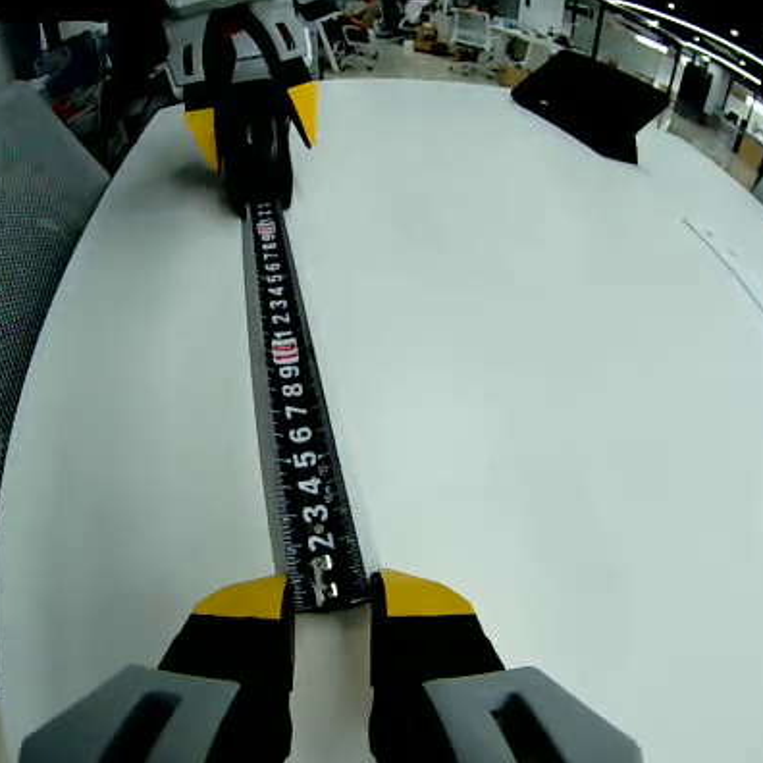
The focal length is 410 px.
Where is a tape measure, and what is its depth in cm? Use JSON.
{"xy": [311, 509], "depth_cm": 13.3}
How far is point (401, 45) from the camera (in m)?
2.97
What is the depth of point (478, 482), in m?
0.15
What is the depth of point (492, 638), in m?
0.11
